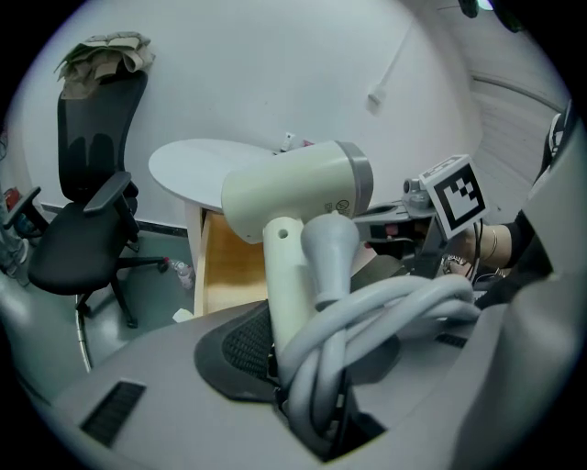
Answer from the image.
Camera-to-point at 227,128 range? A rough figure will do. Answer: 21 inches
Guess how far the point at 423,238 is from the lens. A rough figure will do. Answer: 5 inches
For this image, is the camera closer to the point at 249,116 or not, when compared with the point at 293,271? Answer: nope
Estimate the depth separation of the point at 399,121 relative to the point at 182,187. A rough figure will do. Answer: 18 inches
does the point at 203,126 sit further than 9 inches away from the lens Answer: yep
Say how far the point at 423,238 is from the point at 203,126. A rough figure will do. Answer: 34 inches
